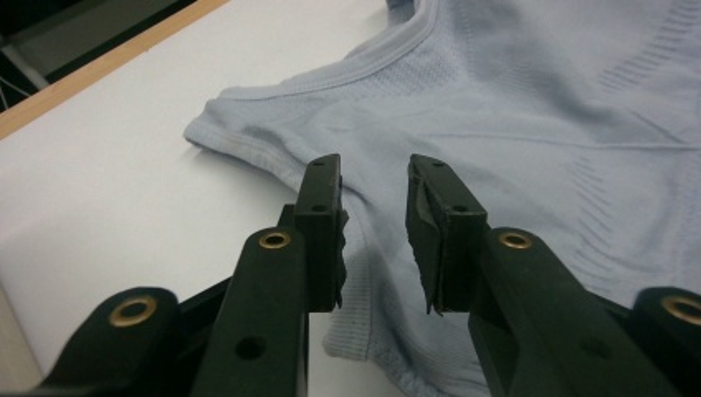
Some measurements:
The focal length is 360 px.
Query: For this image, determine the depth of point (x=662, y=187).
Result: 15.0 cm
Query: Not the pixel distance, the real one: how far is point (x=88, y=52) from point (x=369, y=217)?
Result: 172.5 cm
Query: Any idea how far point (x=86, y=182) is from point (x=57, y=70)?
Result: 151.5 cm
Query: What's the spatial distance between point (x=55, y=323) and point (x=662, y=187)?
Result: 28.5 cm
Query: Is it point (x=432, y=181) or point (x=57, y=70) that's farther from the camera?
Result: point (x=57, y=70)
